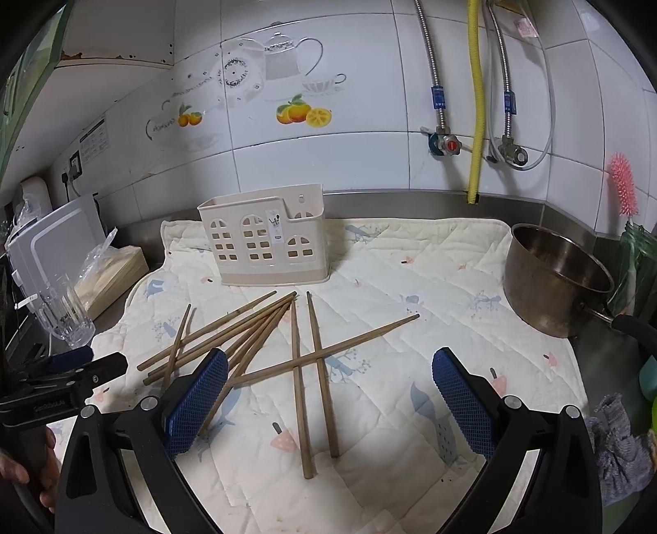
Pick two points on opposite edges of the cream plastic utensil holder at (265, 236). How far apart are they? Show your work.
True size ≈ 15.6 cm
Opposite edges: (259, 190), (267, 285)
Size in pixels = √((267 - 259)² + (285 - 190)²) = 95 px
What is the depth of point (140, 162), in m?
0.45
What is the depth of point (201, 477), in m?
0.15
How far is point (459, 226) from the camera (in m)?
0.41
